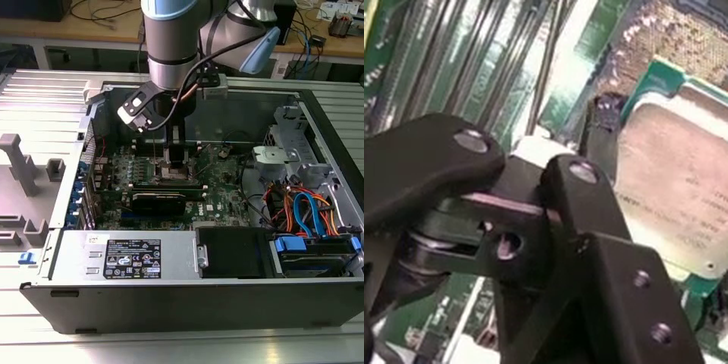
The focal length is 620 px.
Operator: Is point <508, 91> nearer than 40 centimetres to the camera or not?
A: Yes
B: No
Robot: A
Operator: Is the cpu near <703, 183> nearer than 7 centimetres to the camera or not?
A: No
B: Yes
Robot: A
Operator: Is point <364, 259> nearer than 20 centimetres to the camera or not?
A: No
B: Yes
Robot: B
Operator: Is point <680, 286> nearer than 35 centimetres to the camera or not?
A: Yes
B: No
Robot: A
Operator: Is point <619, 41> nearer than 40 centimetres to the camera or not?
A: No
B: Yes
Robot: B
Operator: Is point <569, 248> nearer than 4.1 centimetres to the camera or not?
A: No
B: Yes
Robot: A
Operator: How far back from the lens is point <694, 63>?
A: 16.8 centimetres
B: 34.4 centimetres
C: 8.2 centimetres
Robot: A
